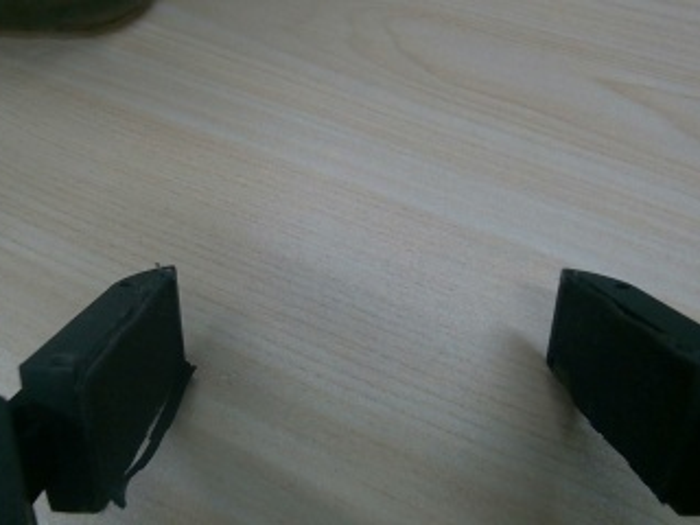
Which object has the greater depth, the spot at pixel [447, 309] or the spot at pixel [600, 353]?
The spot at pixel [447, 309].
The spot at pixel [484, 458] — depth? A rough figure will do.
0.10 meters.
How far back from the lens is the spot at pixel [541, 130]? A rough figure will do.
0.14 meters.
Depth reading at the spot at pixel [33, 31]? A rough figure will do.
0.15 meters.
